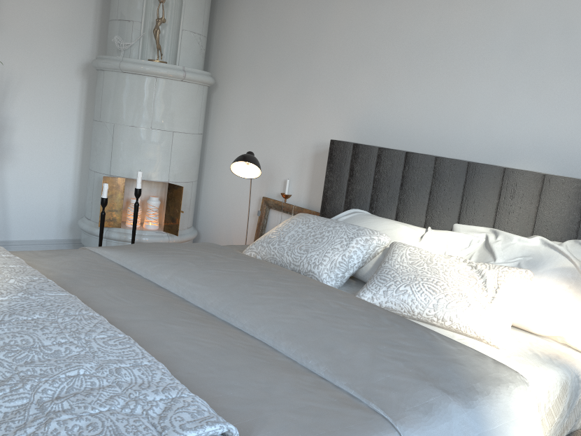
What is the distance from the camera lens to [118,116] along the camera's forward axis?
3.78 metres

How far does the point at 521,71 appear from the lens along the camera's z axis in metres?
2.59

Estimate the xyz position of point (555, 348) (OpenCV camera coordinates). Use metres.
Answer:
(0.83, 0.41, 1.93)

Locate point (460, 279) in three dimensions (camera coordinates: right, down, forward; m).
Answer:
(0.56, 0.20, 2.02)

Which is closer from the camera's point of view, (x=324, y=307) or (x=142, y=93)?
(x=324, y=307)

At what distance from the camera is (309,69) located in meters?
3.57

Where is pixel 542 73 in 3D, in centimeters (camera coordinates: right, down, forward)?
(103, -59, 252)

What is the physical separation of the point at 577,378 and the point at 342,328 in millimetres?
746

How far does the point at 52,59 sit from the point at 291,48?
1588 mm

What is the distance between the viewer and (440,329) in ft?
6.41

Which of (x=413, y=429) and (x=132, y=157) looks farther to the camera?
(x=132, y=157)

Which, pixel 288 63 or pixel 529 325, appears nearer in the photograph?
pixel 529 325

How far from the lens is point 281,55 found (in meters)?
3.75

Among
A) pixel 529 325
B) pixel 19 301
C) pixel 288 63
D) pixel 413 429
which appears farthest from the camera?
pixel 288 63

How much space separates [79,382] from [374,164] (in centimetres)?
210

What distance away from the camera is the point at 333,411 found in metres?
1.28

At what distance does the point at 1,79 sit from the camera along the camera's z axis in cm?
387

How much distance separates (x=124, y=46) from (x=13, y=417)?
10.3ft

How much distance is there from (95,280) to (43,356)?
70cm

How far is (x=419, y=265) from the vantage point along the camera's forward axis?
2100mm

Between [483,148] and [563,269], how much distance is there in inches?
32.6

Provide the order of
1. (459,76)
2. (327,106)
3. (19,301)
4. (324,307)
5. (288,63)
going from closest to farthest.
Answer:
1. (19,301)
2. (324,307)
3. (459,76)
4. (327,106)
5. (288,63)

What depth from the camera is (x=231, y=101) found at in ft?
13.6
